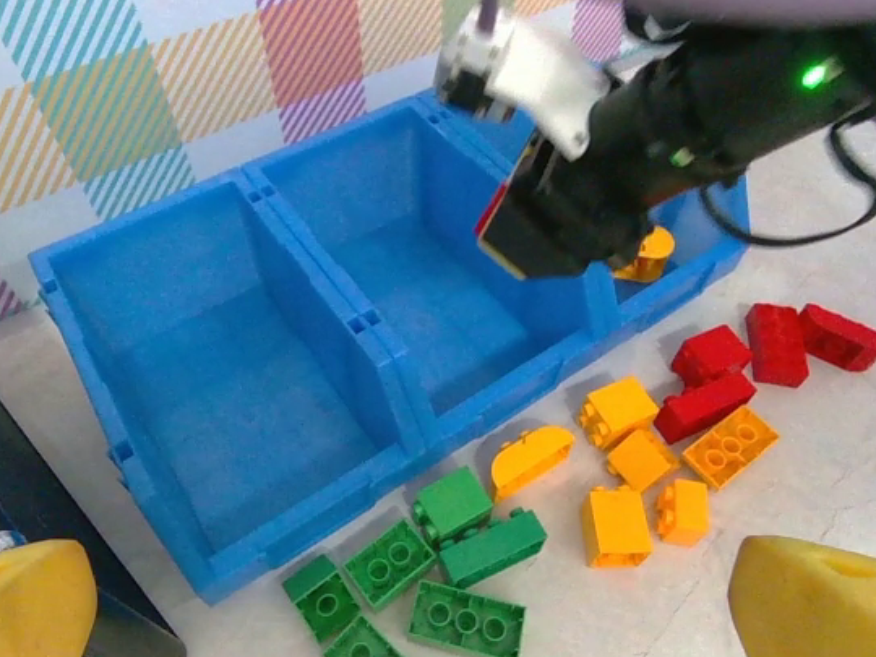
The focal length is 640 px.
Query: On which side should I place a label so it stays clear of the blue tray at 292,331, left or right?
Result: right
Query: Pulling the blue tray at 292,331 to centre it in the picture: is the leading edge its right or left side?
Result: right
